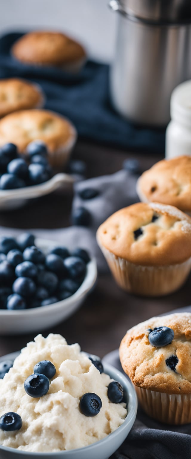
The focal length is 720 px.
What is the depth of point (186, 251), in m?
0.516
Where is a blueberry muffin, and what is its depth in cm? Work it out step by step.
Position in the image: (49, 50)
Endpoints: (13, 45), (84, 55)
Apparent span = √((84 - 13)² + (55 - 45)²) = 72 px
Actual span ≈ 7.5 cm
Depth = focal length · actual span / apparent span = 720 · 7.5 / 72 = 75.0 cm
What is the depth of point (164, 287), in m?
0.536
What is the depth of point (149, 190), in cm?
55.7
